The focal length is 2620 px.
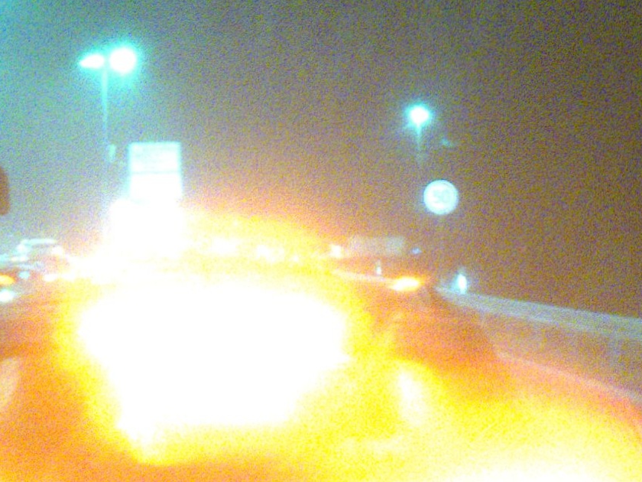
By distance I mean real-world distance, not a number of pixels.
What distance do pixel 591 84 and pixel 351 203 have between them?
227ft

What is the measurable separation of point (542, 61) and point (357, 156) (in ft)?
235

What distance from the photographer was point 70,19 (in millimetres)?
4957

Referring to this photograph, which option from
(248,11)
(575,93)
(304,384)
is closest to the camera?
(248,11)

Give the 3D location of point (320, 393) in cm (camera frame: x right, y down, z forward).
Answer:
(0, 29, 496)

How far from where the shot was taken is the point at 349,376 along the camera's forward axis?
512 centimetres

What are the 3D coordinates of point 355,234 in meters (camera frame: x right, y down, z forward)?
(0.06, -0.01, 4.83)

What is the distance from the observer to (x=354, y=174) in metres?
4.75

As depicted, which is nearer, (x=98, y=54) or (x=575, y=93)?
(x=98, y=54)

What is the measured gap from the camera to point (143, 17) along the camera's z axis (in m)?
4.85

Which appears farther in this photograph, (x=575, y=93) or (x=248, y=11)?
(x=575, y=93)

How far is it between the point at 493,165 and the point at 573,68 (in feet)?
44.0

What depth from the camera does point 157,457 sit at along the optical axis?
478cm

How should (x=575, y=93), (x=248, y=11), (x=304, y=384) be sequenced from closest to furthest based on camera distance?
(x=248, y=11) → (x=304, y=384) → (x=575, y=93)

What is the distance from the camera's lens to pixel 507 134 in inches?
2912

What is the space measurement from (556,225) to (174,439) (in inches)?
2948

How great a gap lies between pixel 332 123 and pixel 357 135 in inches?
3.1

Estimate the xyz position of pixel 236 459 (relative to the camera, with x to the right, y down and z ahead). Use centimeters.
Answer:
(-15, 40, 478)

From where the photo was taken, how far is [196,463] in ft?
15.6

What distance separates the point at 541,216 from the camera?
7430 centimetres

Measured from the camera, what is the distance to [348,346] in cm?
506

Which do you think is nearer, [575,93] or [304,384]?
[304,384]

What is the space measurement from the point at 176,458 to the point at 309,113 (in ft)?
2.20
